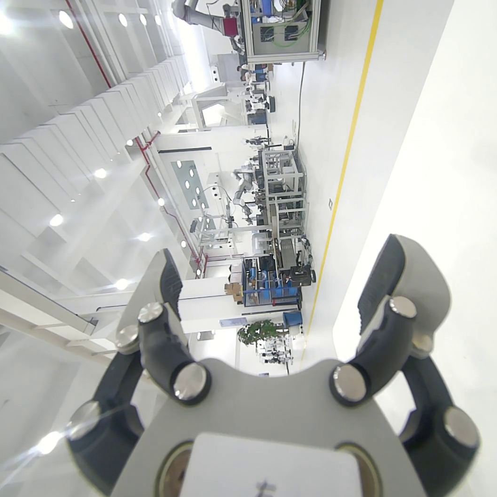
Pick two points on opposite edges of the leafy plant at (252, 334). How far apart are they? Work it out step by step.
Physical span ≈ 111.0 cm
Edges: (240, 341), (274, 323)
Apparent span = √((274 - 240)² + (341 - 323)²) = 38 px
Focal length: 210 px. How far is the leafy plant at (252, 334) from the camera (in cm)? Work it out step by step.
Depth = focal length × physical span / apparent span = 210 × 111.0 / 38 = 613.4 cm
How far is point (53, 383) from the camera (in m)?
3.86
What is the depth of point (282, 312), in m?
5.92
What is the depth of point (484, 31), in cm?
20.4
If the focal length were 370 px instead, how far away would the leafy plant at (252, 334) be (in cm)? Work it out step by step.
Depth = focal length × physical span / apparent span = 370 × 111.0 / 38 = 1080.8 cm
